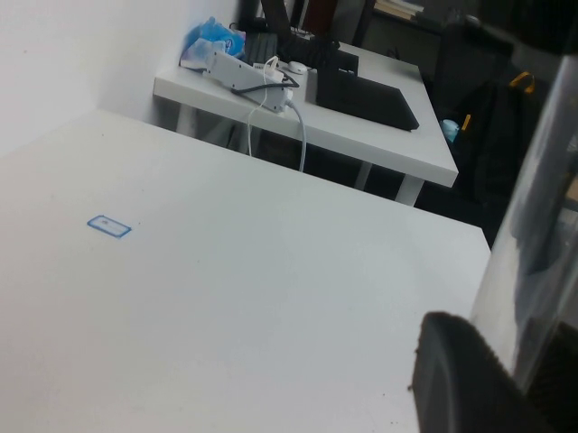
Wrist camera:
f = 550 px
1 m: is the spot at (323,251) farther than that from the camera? Nope
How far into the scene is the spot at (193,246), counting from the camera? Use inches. 19.5 in, roughly.
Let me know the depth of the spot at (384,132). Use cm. The camera is 95.2 cm from the spot at (384,132).
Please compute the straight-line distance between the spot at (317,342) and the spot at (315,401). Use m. Roughly 0.062 m in a straight line.
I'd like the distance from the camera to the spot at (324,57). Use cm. Depth: 127.1 cm.
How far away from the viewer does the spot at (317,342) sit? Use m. I'd say 0.441 m.
